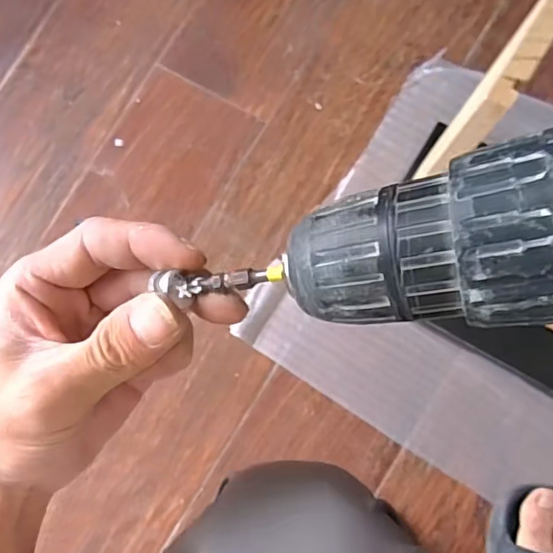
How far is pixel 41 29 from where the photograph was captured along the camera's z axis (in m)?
0.701

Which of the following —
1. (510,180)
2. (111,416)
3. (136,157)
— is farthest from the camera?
(136,157)

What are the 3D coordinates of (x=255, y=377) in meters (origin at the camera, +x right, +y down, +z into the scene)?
(-0.026, 0.118, 0.629)

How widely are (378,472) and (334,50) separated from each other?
1.638 feet

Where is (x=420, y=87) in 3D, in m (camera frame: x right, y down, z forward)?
(0.158, -0.215, 0.700)

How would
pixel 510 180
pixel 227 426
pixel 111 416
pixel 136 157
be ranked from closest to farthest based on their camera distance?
pixel 510 180 → pixel 111 416 → pixel 227 426 → pixel 136 157

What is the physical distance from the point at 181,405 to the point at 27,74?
465 millimetres

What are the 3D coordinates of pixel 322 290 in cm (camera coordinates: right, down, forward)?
(1.2, 0.5, 15.9)

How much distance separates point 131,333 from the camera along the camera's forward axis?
7.28 inches

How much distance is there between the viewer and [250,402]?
623mm

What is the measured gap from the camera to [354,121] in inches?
27.53

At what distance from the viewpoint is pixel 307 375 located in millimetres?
633

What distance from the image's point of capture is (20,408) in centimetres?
18.5

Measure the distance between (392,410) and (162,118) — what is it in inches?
17.44

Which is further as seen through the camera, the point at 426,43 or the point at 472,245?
the point at 426,43

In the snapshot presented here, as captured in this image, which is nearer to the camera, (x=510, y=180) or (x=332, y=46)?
(x=510, y=180)

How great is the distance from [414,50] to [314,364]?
0.392 meters

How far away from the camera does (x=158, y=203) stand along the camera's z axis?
2.178 feet

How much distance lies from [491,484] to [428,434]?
7.8 centimetres

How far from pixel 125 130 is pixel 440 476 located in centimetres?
54.6

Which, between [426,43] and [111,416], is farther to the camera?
[426,43]

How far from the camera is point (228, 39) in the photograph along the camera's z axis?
70.8 centimetres

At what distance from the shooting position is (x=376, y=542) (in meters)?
0.231
